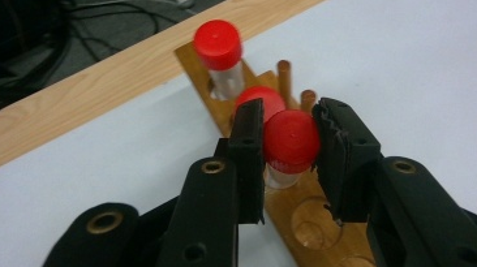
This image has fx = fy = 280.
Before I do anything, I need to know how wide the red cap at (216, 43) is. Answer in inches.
0.7 in.
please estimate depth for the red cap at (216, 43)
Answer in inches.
4.8 in.
